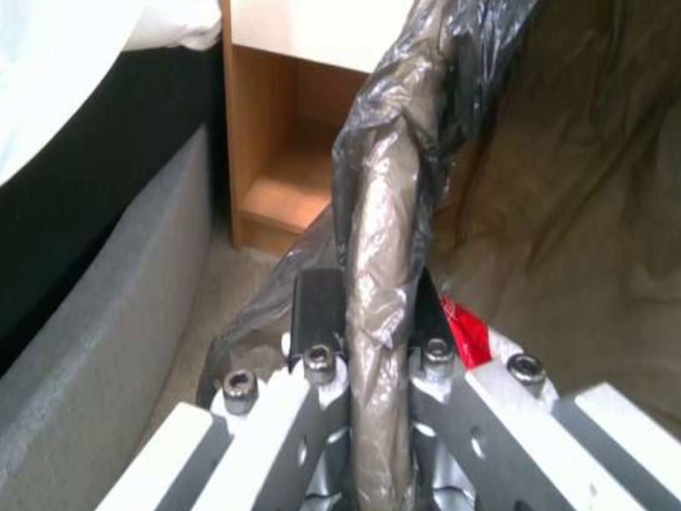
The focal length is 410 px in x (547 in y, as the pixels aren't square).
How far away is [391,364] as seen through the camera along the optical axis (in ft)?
0.331

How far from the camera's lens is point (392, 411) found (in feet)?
0.323

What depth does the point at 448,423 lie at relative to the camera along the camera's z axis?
3.78 inches

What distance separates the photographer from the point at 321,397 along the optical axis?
0.097 m
